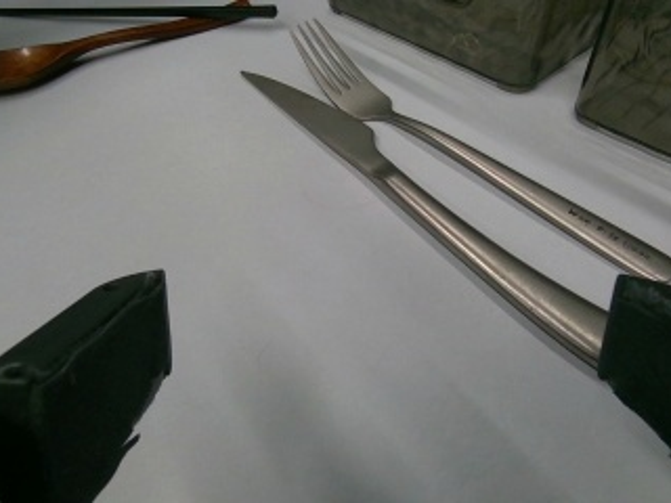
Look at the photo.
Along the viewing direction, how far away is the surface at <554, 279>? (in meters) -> 0.149 m
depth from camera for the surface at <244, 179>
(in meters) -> 0.198 m
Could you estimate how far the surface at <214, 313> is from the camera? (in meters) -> 0.158 m
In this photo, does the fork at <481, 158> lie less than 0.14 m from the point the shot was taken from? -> no
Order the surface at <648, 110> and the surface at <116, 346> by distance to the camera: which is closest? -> the surface at <116, 346>
